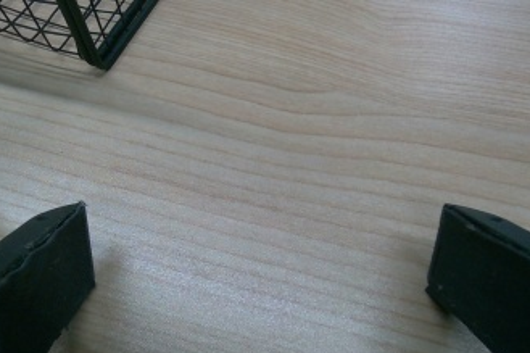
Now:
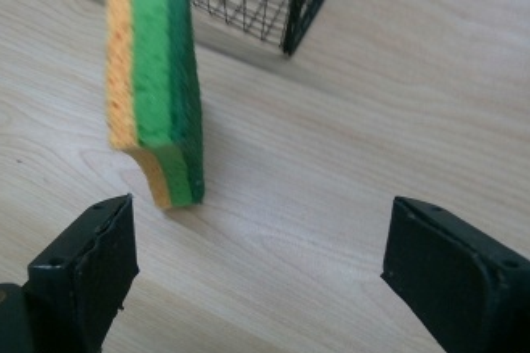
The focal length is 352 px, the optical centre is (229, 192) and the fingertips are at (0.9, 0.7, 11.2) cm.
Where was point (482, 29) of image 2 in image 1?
[408, 5]
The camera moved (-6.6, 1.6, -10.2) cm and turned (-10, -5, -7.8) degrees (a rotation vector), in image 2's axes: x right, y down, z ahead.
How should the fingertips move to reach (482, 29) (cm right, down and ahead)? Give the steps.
Match in image 1: (408, 5)
Lens distortion: small
With the camera's turn undone = (408, 5) rotated by (10, 5, 7.8) degrees = (506, -62)
Shift in y = -62 − 29 = -91 px
Pixels from centre = -62 − 192 = -254 px
Depth = (focal length × move down − pixels from centre × move ahead) ÷ shift = (352 × 1.6 − (-254) × (-10.2)) ÷ (-91) = (563.2 − 2590.8) ÷ (-91) = -2027.6 ÷ (-91) = 22.3 cm
Right of the camera ≈ 16.2 cm
Down from the camera ≈ -10.5 cm
From the fingertips = (right, down, depth) − fingertips = (16.2, -10.5, 22.3) − (0.9, 0.7, 11.2) = (15.3, -11.2, 11.1) cm
Between the fingers? no
